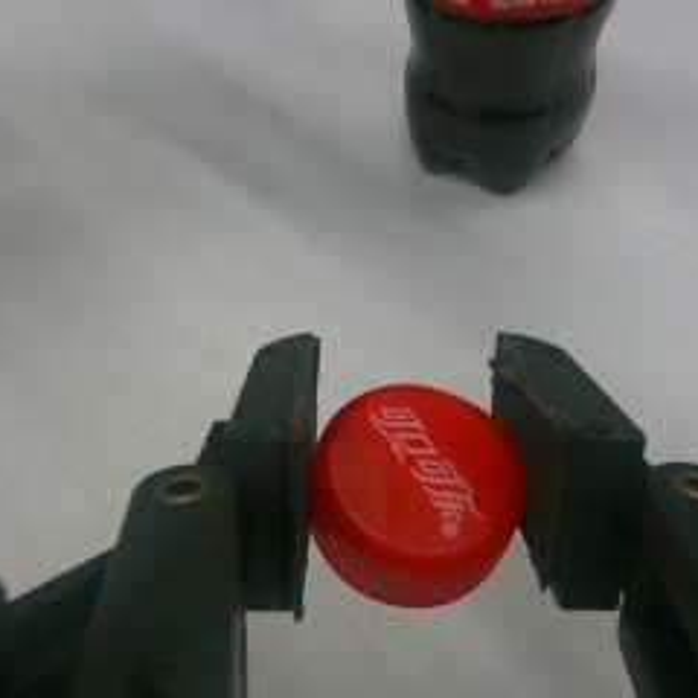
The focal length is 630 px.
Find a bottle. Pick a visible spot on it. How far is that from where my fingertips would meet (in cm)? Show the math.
Where the fingertips would meet: at (400, 385), depth: about 11.2 cm
Bottle: at (504, 50), depth: about 17.1 cm
Forward = object depth - fingertip depth = 17.1 - 11.2 = 5.9 cm
Right of the fingertips: about 3.3 cm
Down from the fingertips: about -8.7 cm
Straight-line distance = sqrt(forward^2 + right^2 + down^2) = sqrt(5.9^2 + 3.3^2 + (-8.7)^2) = 11.0 cm
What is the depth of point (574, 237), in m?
0.207
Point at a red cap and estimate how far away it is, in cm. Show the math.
Pixel: (417, 472)
Opposite edges: (417, 388), (417, 606)
Size in the image = 606 - 388 = 218 px
True size: about 2.9 cm
Distance from the camera = focal length * true size / size in the image = 630 * 2.9 / 218 = 8.4 cm
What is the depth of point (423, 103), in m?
0.201
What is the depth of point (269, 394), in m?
0.084
